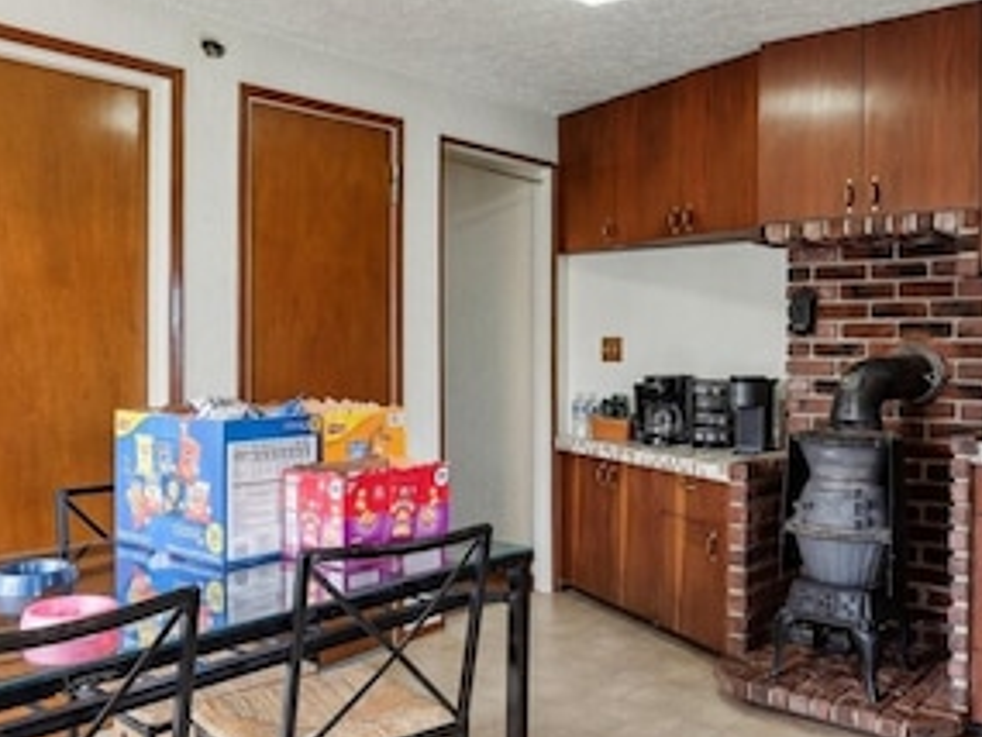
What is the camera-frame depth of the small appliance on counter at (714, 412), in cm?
424.6
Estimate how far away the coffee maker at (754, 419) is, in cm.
411.3
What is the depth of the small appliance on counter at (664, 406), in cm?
441.0
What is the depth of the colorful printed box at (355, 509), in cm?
209.8
